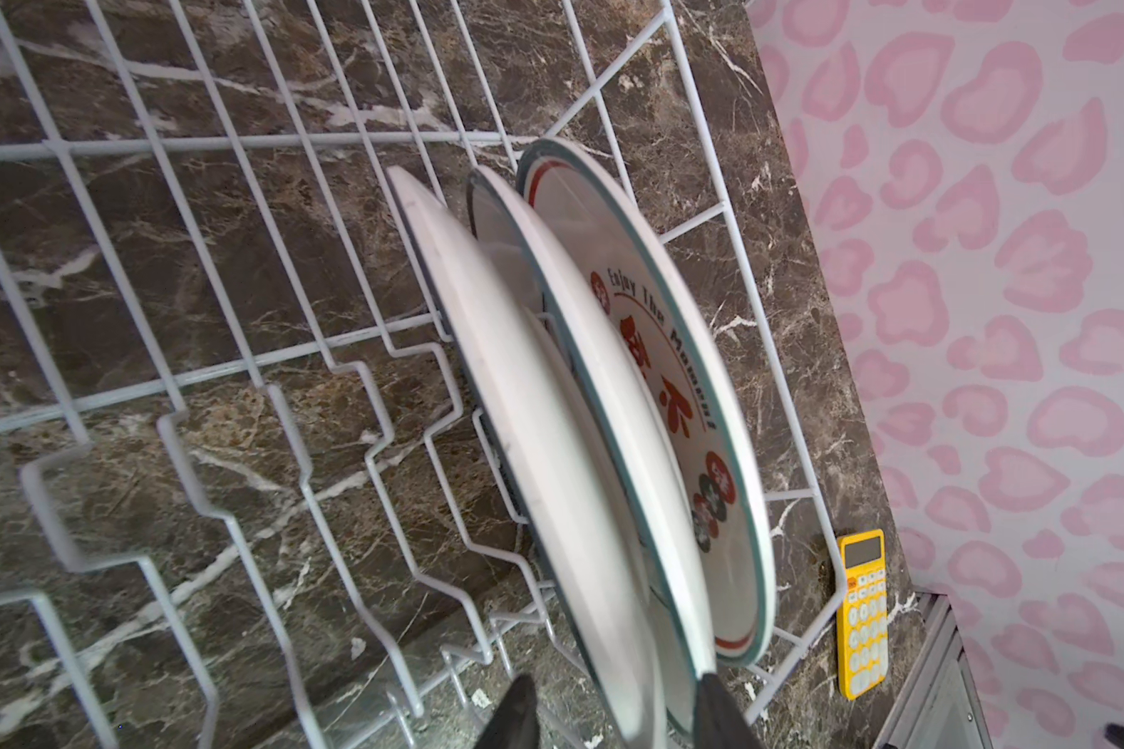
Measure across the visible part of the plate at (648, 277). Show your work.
Actual size ≈ 13.8 cm
Opposite edges: (564, 140), (771, 630)
Size in pixels = √((771 - 564)² + (630 - 140)²) = 532 px
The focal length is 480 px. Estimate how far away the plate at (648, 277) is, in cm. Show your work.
Depth = focal length · actual size / size in pixels = 480 · 13.8 / 532 = 12.5 cm
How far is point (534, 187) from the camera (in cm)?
16.0
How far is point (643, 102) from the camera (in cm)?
37.5
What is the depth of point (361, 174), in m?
0.242
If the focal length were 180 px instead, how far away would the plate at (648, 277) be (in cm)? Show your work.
Depth = focal length · actual size / size in pixels = 180 · 13.8 / 532 = 4.7 cm
